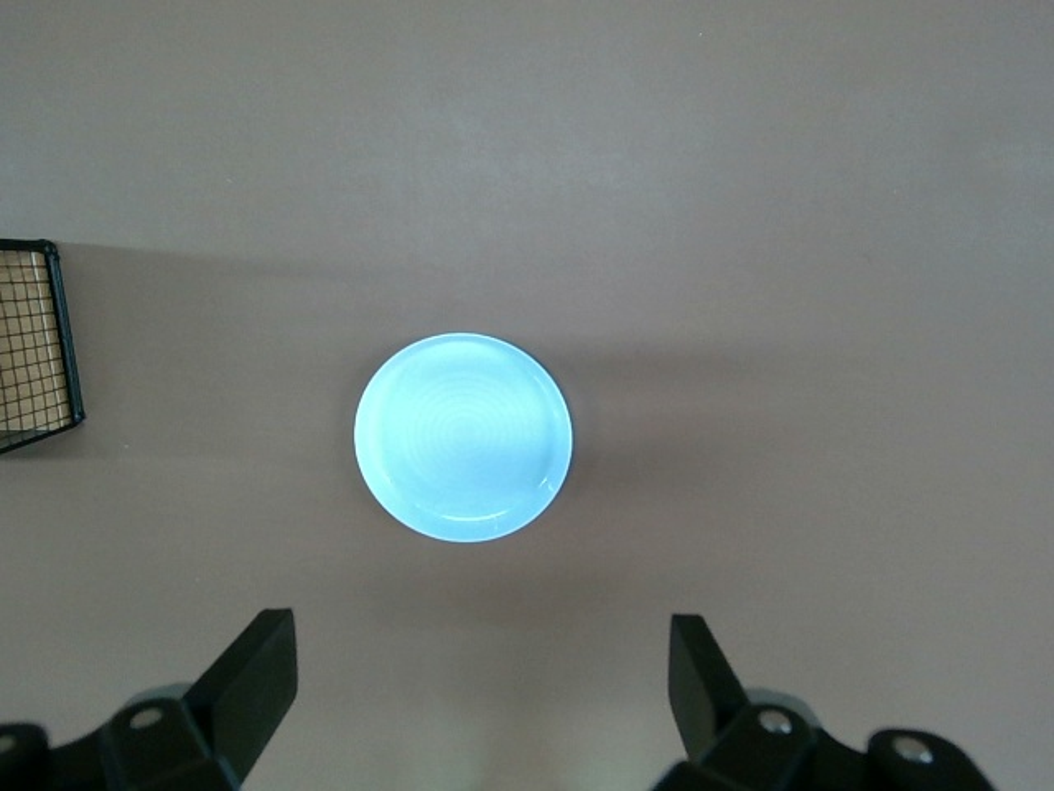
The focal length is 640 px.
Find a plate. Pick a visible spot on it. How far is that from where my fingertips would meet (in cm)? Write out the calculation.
Where the fingertips would meet: at (489, 630), depth ≈ 16.4 cm
Plate: at (463, 421), depth ≈ 55.6 cm
Forward = object depth - fingertip depth = 55.6 - 16.4 = 39.2 cm
Right of the fingertips ≈ -4.8 cm
Down from the fingertips ≈ -4.0 cm
Distance = sqrt(forward^2 + right^2 + down^2) = sqrt(39.2^2 + (-4.8)^2 + (-4.0)^2) = 39.7 cm
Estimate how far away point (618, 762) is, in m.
0.63
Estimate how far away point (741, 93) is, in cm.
49.5
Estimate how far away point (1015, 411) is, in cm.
54.9
